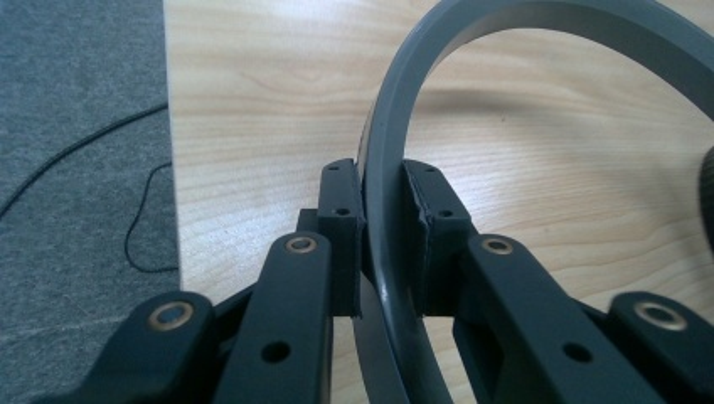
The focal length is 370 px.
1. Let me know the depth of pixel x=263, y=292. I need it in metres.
That's 0.063 m.
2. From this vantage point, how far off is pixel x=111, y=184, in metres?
Somewhere near 0.725 m.
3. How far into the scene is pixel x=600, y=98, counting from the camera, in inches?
I'd estimate 10.2 in.
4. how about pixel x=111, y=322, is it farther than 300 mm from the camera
Yep
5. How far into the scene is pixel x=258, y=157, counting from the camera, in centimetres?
16.5 cm, roughly.
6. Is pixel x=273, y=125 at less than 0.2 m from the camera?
Yep
